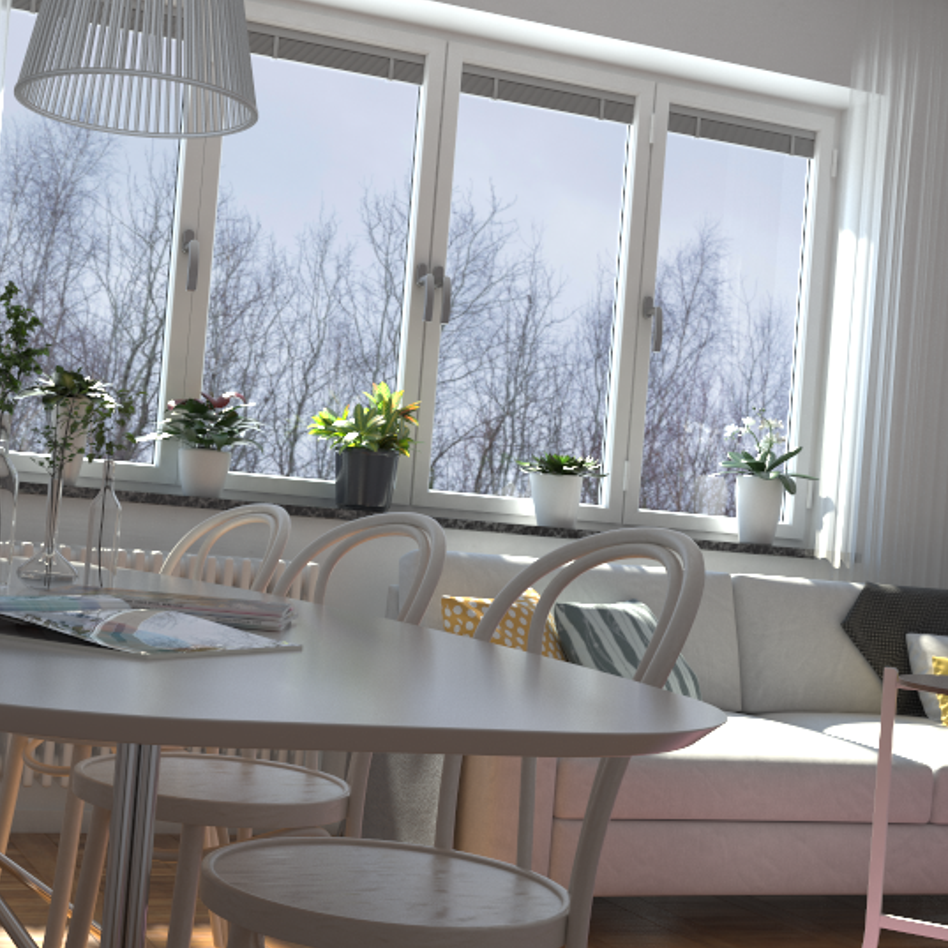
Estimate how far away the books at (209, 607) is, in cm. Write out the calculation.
Edges: (54, 594), (294, 620)
True size ~ 27.8 cm
Size in pixels = sqrt((294 - 54)**2 + (620 - 594)**2) = 241 px
Focal length ~ 1570 px
Distance = focal length * true size / size in pixels = 1570 * 27.8 / 241 = 181.1 cm
